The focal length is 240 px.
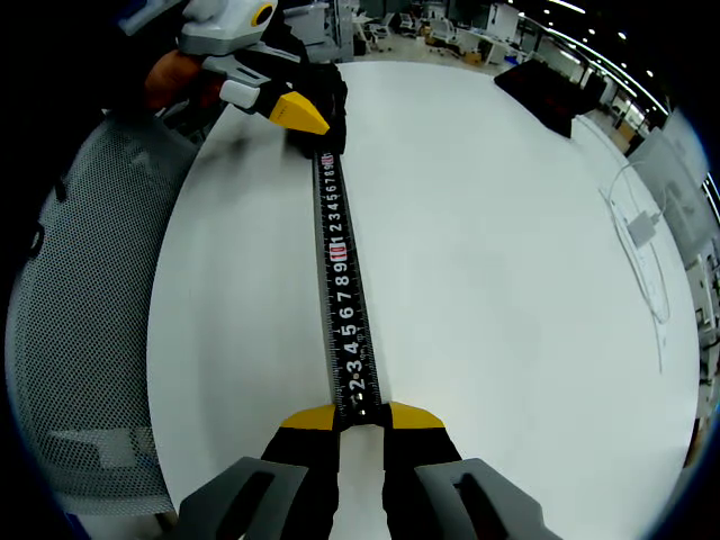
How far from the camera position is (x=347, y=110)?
0.790 feet

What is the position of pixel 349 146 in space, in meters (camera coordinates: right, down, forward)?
(-0.013, -0.138, 0.210)

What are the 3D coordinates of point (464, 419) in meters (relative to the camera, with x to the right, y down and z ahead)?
(0.064, 0.085, 0.124)

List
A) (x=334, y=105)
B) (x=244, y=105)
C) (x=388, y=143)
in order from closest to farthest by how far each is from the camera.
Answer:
(x=244, y=105) → (x=334, y=105) → (x=388, y=143)

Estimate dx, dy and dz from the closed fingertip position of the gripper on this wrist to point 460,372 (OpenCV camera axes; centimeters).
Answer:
(5.8, -0.6, 0.9)

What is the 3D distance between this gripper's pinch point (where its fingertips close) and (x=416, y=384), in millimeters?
30

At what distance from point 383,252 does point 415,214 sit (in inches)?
1.74

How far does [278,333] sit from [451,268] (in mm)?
126

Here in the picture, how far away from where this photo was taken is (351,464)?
11.4 centimetres

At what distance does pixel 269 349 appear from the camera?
141mm

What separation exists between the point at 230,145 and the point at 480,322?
0.328 metres

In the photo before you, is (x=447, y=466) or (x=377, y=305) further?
(x=377, y=305)

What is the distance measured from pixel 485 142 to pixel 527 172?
0.061 m

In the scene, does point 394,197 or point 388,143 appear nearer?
point 394,197

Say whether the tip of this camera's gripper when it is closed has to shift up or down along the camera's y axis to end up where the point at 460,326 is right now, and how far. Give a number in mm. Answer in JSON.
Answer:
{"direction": "up", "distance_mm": 34}

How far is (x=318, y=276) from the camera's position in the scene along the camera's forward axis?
0.153m

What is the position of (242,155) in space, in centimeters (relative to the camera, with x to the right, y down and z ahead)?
(-13.5, -14.6, 21.5)

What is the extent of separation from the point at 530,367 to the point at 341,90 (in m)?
0.287

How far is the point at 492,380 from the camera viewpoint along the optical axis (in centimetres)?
13.2

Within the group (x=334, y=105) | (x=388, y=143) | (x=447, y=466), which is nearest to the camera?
(x=447, y=466)

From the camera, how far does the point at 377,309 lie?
150 mm

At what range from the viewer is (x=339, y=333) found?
119mm

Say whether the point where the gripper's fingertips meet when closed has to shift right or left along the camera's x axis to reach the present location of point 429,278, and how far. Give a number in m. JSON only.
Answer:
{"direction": "right", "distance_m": 0.041}

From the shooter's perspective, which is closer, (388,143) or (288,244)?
(288,244)

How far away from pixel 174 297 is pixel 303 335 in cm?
12.2

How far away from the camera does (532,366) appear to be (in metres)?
0.133

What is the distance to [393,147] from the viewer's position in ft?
0.684
